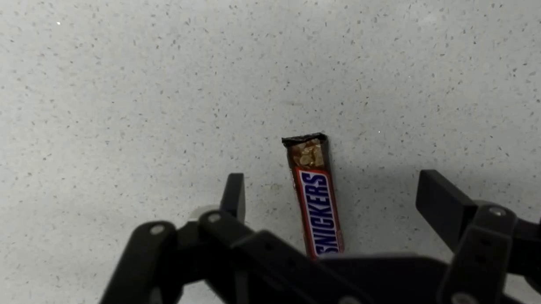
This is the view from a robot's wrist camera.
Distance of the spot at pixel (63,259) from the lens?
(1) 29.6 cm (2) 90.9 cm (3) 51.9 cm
1
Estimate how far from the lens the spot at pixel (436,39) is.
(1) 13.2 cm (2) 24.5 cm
2
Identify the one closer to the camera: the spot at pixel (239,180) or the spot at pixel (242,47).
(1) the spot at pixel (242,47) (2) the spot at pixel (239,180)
2
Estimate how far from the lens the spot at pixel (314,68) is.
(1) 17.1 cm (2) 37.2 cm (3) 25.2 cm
3
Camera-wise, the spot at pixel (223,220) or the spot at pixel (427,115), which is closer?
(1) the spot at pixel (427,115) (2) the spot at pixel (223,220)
2
